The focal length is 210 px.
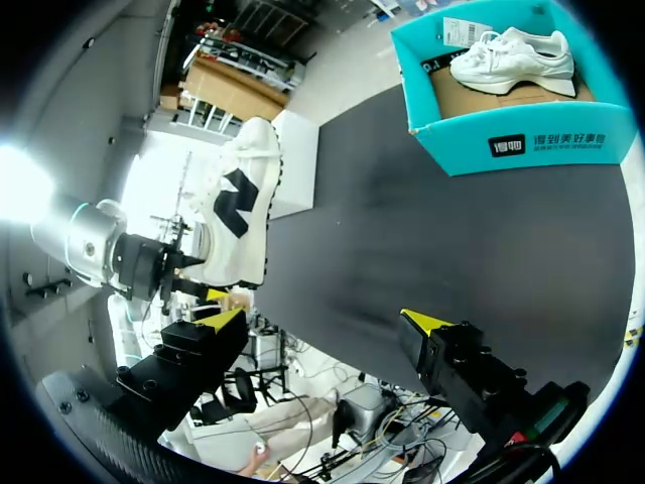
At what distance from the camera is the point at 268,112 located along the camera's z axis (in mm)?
3014

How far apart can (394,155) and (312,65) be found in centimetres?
328.7

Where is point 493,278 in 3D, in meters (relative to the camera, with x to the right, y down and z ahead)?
(0.265, 0.065, 0.249)

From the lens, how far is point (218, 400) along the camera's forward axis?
5.176 ft

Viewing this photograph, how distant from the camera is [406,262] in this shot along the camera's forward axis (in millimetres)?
381

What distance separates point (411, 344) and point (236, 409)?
259.1 cm

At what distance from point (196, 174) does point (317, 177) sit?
4.55m

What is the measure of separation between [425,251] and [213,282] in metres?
0.36

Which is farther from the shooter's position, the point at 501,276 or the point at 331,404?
the point at 331,404

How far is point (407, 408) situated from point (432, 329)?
120.4 cm

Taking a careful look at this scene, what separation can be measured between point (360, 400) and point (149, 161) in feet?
17.34

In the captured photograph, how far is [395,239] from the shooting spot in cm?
40.6

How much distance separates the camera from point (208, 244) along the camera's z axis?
0.28 metres

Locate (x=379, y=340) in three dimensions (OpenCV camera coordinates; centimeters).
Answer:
(11.7, 21.4, 39.6)

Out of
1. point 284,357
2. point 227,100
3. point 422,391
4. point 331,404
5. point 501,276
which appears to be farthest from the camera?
point 227,100

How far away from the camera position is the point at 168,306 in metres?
0.24

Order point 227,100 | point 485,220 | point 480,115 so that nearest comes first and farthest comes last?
point 480,115 < point 485,220 < point 227,100

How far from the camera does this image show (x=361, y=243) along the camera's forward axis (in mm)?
474

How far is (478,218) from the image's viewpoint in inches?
11.08

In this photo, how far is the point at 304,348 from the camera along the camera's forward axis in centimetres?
177.6

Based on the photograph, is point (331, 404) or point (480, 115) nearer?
point (480, 115)

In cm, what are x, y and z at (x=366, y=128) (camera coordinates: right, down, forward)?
(11.4, -28.6, 50.3)

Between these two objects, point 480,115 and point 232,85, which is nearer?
point 480,115
